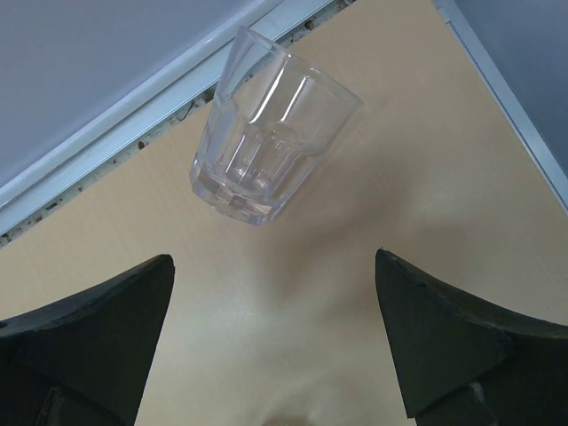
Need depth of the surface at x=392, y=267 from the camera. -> 12.5 centimeters
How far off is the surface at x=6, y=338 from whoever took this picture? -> 6.3 centimeters
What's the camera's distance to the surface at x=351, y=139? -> 19.2 centimeters
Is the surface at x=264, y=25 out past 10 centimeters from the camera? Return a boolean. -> true
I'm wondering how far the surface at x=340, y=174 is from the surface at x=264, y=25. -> 10.5 centimeters
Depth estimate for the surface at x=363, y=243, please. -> 19.0 centimeters
